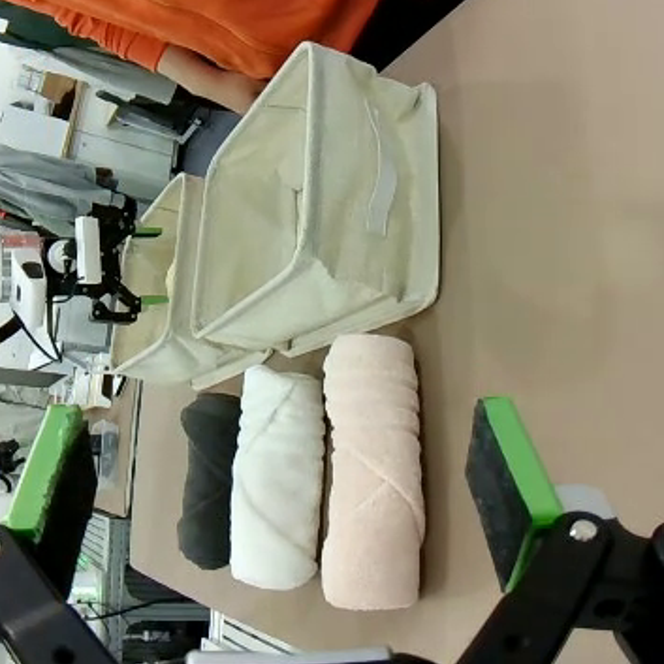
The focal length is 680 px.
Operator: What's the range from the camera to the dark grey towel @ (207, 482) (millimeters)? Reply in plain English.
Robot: About 755 mm from the camera.
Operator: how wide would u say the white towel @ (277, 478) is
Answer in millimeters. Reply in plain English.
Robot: My estimate is 87 mm.
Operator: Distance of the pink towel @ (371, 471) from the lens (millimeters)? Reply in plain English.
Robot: Its depth is about 491 mm.
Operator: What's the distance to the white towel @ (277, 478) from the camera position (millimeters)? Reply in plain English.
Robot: Its depth is about 616 mm.
